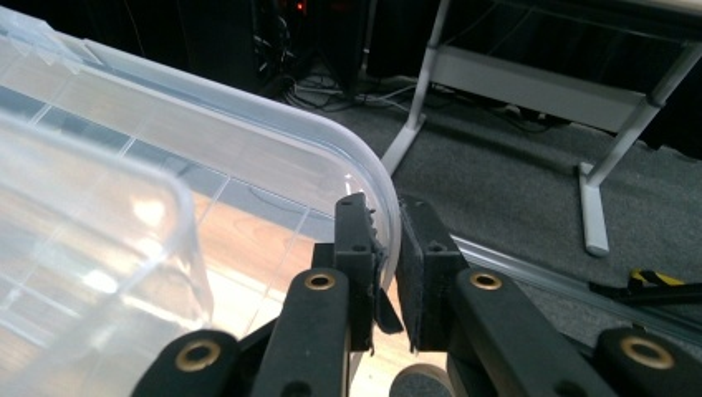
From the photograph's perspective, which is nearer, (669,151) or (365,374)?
(365,374)

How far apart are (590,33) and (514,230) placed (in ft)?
2.722

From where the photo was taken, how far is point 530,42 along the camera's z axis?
1.406 meters

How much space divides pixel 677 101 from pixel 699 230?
1.831 feet

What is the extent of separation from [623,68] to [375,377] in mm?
1700

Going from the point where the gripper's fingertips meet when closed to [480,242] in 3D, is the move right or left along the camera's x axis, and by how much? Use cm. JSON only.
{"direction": "right", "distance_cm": 42.1}

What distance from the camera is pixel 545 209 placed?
132.1 centimetres

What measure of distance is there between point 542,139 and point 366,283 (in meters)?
1.792

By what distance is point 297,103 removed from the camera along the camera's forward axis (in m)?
1.626

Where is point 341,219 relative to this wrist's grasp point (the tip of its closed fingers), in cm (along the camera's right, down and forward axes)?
(-1.1, -0.1, -1.9)

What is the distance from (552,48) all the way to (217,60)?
1311 mm

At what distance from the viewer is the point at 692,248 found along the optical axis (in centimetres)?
125.6

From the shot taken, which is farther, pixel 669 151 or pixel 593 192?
pixel 669 151

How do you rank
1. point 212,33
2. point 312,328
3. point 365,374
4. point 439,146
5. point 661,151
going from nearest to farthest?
point 312,328 < point 365,374 < point 212,33 < point 439,146 < point 661,151

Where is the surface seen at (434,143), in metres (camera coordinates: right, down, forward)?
(0.359, -0.235, 1.530)

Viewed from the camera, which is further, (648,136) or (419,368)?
(648,136)

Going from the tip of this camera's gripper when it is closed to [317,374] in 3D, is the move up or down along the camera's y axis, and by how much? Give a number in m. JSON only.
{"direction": "down", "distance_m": 0.018}

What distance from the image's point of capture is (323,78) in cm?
180.1

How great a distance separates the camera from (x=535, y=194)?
4.503 feet

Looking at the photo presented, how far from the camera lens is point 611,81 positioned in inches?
56.89

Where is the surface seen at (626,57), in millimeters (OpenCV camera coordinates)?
(1065, -545, 1375)

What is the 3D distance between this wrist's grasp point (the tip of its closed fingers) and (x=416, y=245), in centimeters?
3.1

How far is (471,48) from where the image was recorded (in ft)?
4.637

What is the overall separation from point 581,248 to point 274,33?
4.676 ft

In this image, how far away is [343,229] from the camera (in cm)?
8.9

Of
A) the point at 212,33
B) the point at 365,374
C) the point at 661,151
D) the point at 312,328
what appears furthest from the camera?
the point at 661,151

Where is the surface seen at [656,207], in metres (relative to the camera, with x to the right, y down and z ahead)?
(1.191, 0.036, 1.389)
